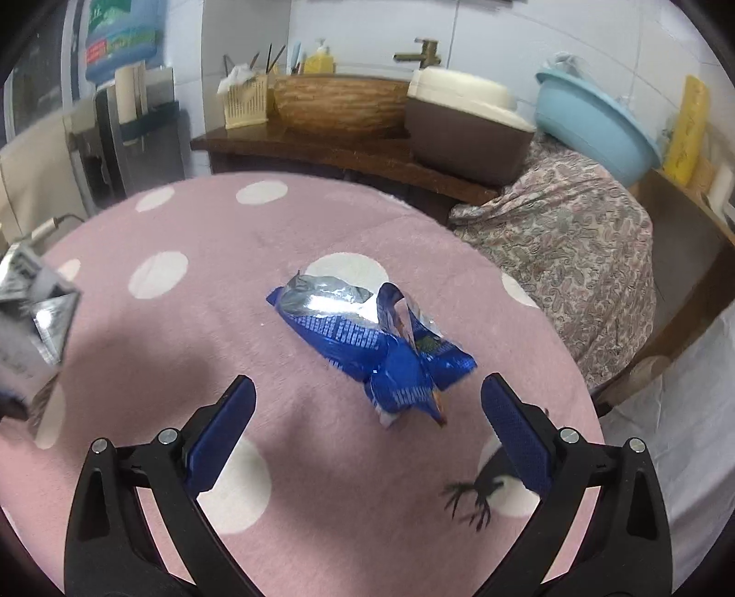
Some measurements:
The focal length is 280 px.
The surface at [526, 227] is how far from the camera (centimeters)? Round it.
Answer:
43
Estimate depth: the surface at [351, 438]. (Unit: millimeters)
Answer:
152
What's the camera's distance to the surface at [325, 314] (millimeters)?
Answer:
155
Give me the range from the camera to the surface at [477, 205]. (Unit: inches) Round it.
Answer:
18
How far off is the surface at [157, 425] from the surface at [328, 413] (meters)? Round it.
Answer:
0.12
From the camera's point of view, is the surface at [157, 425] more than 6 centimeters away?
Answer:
Yep
